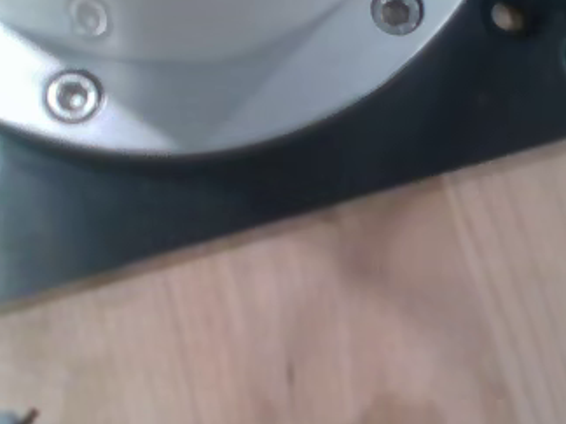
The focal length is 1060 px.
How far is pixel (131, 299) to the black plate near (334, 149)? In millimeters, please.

43 millimeters.

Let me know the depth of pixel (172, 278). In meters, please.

0.187 meters.

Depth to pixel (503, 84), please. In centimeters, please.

18.6 centimeters.

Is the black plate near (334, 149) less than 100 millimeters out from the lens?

No.

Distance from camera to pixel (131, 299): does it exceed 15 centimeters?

Yes.

